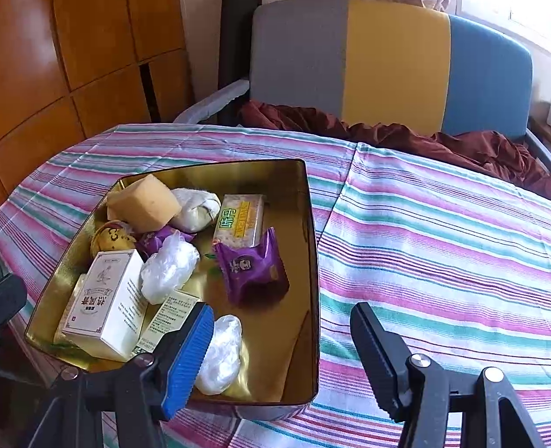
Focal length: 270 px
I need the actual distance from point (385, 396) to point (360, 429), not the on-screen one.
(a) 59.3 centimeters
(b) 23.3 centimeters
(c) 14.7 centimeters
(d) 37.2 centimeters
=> c
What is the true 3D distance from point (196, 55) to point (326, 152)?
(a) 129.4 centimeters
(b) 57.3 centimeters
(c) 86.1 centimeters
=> a
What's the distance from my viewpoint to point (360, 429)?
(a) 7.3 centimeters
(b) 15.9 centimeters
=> b
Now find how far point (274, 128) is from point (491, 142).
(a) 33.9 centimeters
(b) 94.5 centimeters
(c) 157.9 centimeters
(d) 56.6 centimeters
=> d
